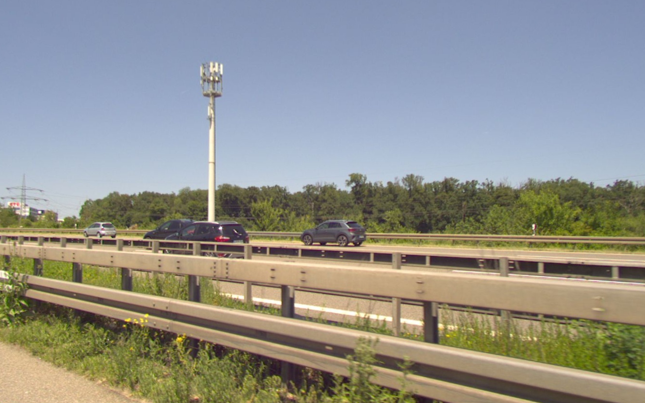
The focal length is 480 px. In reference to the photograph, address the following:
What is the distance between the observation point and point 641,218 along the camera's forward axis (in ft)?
89.9

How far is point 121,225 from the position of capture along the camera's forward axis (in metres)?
43.0

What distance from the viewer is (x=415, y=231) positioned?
110 feet

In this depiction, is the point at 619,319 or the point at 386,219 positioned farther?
the point at 386,219

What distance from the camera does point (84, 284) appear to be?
949 cm

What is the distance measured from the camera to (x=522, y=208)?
32.7 metres

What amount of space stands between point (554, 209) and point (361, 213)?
13.2 m

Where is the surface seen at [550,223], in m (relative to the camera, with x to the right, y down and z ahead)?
(12.99, 1.24, 28.71)

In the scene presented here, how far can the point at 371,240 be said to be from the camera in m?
26.8

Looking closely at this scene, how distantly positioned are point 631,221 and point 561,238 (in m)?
5.83

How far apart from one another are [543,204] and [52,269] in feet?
89.3

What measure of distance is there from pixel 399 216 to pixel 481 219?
5594 mm

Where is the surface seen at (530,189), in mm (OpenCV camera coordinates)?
(13573, -711, 32919)

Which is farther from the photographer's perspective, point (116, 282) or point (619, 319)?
point (116, 282)

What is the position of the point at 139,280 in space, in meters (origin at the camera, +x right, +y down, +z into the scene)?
(-3.49, 1.46, 8.82)

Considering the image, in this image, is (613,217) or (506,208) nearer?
(613,217)

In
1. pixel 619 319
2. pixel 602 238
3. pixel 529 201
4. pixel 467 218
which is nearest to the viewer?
pixel 619 319

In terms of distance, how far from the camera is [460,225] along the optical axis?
1381 inches

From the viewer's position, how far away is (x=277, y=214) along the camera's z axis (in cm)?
4414

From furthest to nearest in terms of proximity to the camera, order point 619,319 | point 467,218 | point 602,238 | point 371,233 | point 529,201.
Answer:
point 467,218 > point 529,201 > point 371,233 > point 602,238 > point 619,319

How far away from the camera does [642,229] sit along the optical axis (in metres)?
27.9

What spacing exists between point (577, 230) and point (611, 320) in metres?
27.9

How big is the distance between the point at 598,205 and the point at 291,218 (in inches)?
920
